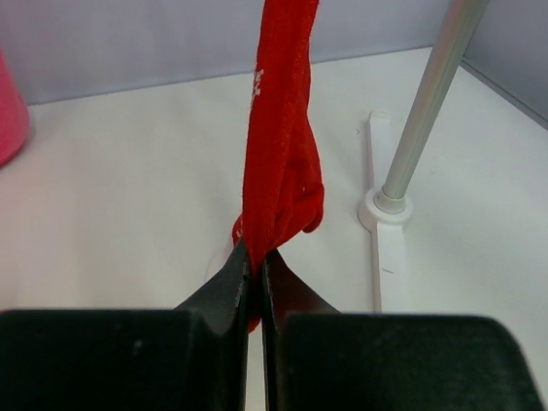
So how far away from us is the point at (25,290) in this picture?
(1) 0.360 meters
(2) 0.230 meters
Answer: (1) 0.360 meters
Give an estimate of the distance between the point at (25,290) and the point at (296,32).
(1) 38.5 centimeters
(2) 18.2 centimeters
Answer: (1) 38.5 centimeters
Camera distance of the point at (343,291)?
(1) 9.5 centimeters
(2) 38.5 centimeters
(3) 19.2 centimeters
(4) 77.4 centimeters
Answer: (2) 38.5 centimeters
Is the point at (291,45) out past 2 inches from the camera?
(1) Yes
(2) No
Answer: (1) Yes
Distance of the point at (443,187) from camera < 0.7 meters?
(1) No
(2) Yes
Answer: (2) Yes
